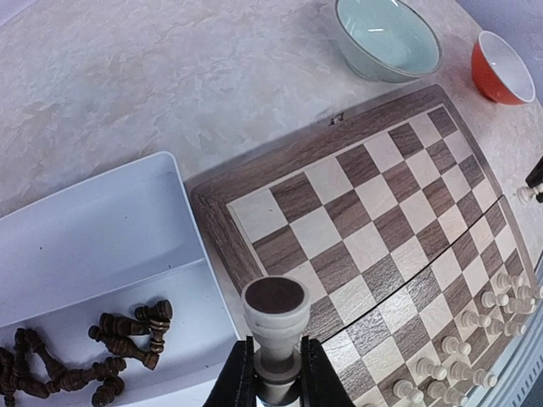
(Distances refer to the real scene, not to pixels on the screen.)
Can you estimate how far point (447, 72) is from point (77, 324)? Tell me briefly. Roughly 49.5 cm.
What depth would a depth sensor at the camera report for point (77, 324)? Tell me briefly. Around 19.2 cm.
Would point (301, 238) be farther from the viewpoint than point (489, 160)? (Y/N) N
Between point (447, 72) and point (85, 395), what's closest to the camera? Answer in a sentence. Point (85, 395) is nearer the lens.
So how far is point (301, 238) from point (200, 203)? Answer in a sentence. I'd say 7.7 cm.
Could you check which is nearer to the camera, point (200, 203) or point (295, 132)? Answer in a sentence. That's point (200, 203).
